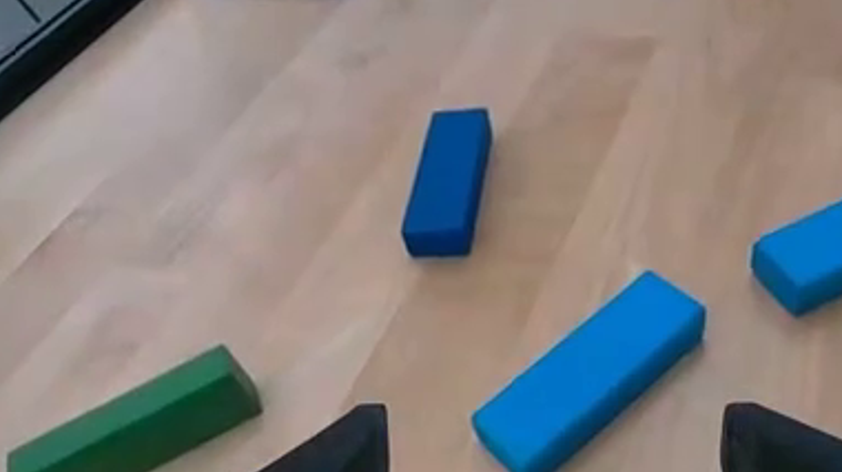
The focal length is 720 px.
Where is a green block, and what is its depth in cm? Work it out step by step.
Location: (118, 442)
Edge pixels: (113, 400), (148, 467)
Apparent span = sqrt((148 - 113)^2 + (467 - 400)^2) = 76 px
Actual span ≈ 2.5 cm
Distance = focal length * actual span / apparent span = 720 * 2.5 / 76 = 23.7 cm
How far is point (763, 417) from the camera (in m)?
0.10
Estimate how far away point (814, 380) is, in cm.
21.2
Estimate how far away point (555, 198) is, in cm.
28.1
